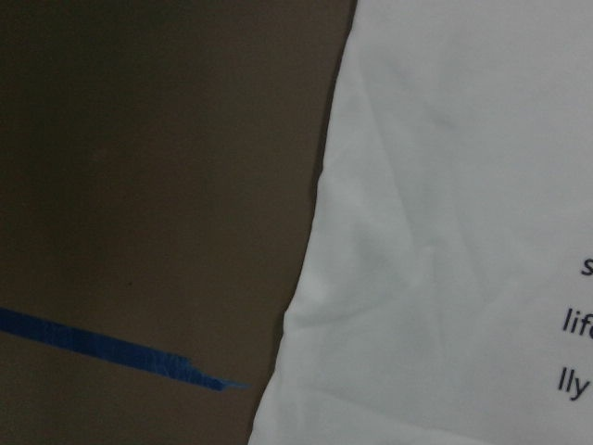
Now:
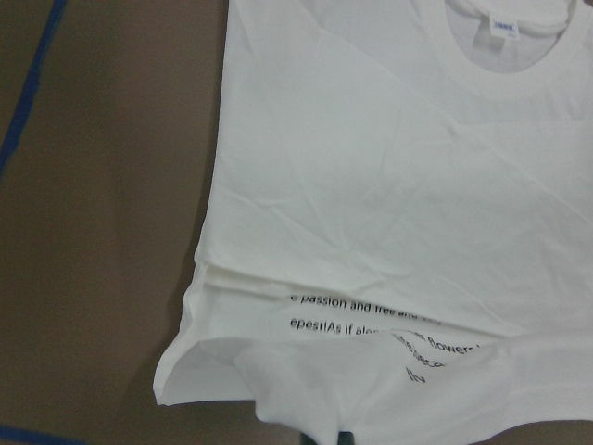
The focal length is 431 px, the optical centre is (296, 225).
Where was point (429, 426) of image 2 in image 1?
out of view
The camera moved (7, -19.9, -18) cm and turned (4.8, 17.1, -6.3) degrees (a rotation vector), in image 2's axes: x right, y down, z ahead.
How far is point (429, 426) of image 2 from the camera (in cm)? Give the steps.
In image 1: out of view, so can't triangulate
Depth ≈ 16.5 cm
